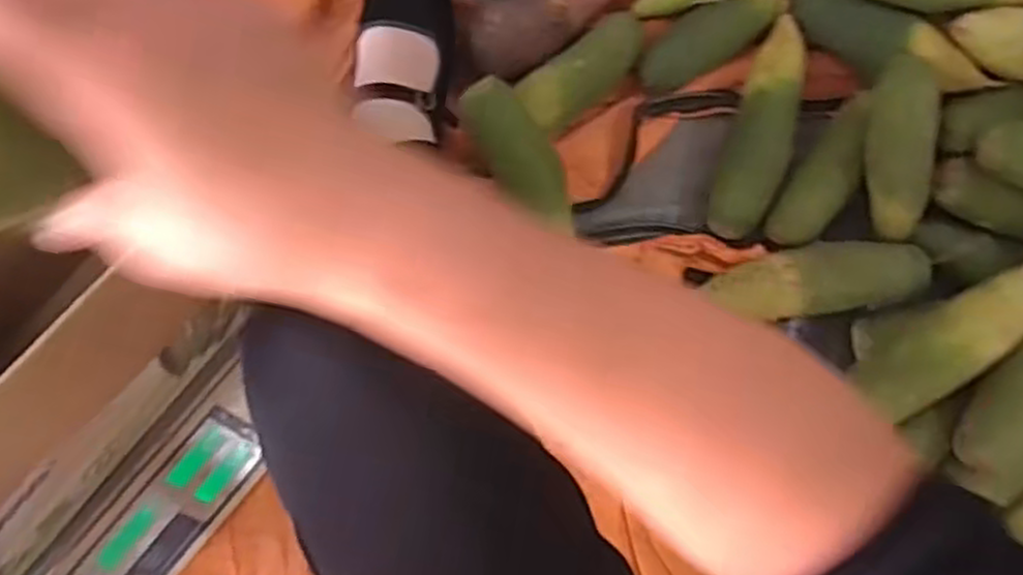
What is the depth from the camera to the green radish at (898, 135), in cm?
69.3
